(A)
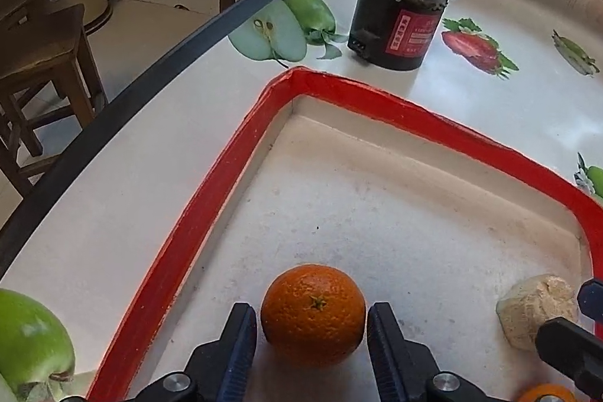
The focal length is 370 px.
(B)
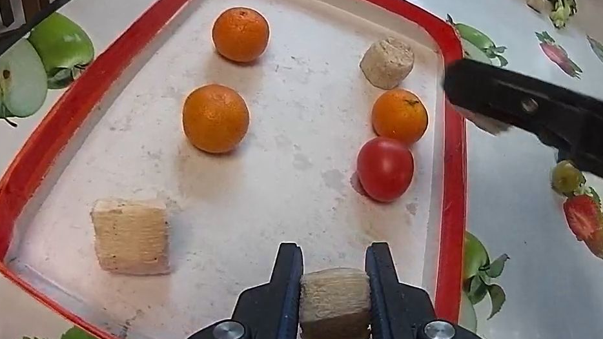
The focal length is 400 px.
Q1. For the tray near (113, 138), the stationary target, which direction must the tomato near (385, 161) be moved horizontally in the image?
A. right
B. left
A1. B.

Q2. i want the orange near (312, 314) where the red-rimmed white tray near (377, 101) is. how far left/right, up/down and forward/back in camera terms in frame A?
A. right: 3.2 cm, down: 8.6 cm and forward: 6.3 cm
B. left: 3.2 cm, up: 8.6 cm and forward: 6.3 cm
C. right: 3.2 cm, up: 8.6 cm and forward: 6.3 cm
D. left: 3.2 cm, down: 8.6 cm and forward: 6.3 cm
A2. C.

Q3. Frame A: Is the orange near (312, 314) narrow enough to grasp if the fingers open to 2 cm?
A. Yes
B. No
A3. B.

